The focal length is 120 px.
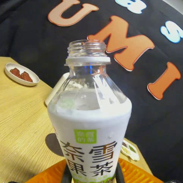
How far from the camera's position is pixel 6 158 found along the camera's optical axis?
0.19m

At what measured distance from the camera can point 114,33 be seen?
0.71 m

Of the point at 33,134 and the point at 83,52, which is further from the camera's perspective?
the point at 33,134

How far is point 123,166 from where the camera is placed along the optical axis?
108 millimetres

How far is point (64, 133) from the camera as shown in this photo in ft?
0.24

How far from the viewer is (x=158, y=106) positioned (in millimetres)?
785

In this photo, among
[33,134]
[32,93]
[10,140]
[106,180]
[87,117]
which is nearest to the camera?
[87,117]

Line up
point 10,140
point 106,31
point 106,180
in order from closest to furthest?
1. point 106,180
2. point 10,140
3. point 106,31

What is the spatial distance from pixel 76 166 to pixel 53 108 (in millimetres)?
60

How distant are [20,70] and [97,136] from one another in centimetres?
75.4

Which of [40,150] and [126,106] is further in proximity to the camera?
[40,150]

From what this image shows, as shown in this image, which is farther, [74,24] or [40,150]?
[74,24]

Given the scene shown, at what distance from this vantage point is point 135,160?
520mm

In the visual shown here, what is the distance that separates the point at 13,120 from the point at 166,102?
0.91m

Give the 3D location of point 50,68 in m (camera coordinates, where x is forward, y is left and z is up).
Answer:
(0.766, 0.260, 0.177)

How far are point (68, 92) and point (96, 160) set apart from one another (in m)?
0.06

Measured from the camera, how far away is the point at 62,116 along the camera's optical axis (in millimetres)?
70

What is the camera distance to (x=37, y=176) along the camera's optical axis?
8.4cm

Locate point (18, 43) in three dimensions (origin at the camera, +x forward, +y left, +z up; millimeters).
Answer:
(747, 531, 432)

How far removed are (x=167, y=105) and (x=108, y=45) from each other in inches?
24.50

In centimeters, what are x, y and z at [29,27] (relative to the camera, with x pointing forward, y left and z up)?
(72.7, 45.4, 57.0)

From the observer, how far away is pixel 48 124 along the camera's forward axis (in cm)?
42.5

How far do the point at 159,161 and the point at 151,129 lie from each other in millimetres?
420
